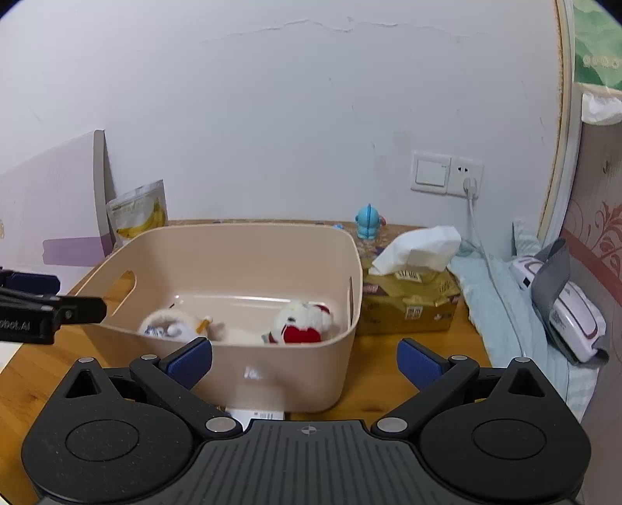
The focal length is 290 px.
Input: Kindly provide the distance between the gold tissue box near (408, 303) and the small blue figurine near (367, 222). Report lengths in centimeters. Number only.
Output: 26.9
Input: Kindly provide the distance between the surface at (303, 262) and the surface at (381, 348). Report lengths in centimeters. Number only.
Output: 14.8
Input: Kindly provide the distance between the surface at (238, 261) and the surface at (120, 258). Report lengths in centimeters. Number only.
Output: 16.4
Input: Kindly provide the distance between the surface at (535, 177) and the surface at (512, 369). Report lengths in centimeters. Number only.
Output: 71.8
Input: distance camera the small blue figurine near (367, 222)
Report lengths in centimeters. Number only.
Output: 55.5
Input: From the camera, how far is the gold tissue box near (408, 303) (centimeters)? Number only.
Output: 32.3
